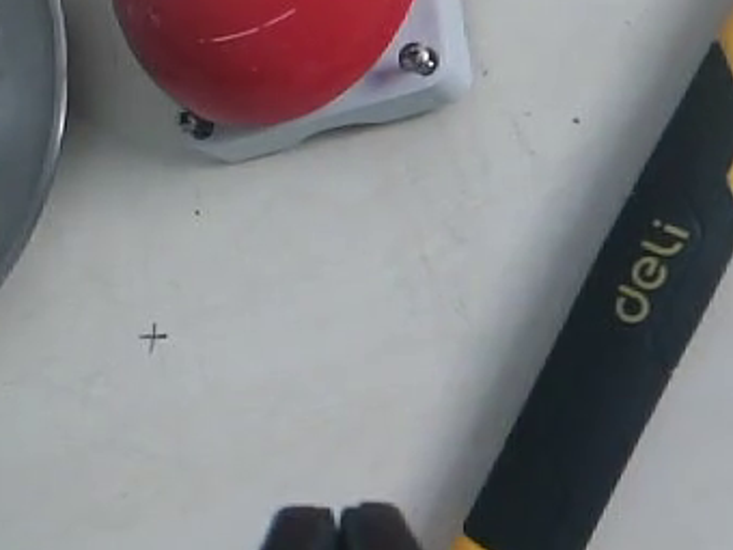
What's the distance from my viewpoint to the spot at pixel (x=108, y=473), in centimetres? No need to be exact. 34 centimetres.
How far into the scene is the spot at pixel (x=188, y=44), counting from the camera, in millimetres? 271 millimetres.
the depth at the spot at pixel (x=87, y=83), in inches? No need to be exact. 14 inches.
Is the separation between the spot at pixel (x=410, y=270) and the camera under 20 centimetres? Nope.
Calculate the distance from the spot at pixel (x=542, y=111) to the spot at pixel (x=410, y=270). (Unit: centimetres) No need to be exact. 6 centimetres.
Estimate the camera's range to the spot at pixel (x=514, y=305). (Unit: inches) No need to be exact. 12 inches.
